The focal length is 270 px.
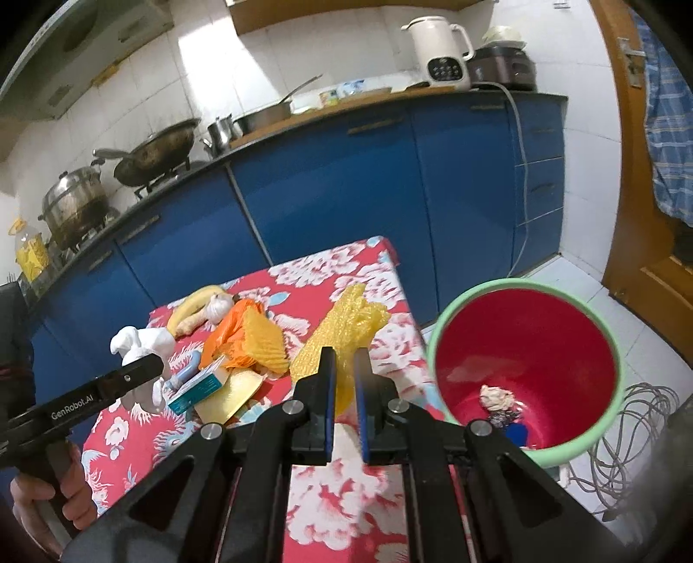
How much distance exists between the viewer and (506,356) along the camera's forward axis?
367mm

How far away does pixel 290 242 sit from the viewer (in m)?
0.667

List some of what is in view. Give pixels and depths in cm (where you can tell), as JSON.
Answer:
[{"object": "green-rimmed red bin", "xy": [526, 342], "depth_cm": 33.4}, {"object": "yellow foam fruit net", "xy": [347, 329]}, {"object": "dark counter", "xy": [388, 98], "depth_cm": 51.2}]

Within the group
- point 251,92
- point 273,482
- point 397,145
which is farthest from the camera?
point 251,92

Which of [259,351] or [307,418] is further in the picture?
[259,351]

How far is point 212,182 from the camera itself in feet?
1.762

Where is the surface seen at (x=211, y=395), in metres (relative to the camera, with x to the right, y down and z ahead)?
(-0.148, 0.119, 0.250)

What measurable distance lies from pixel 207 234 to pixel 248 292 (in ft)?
0.839

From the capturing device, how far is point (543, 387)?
33.4 centimetres

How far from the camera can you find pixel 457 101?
559 millimetres

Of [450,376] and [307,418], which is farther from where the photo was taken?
[450,376]

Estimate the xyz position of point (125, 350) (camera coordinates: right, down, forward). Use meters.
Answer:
(-0.185, 0.053, 0.164)

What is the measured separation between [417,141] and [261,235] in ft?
1.553

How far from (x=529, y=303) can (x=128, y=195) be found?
141.1 centimetres

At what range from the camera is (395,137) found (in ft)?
1.926

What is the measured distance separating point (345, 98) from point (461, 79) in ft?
1.278

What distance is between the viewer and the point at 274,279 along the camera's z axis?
475mm

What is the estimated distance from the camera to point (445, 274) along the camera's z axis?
2.816 feet
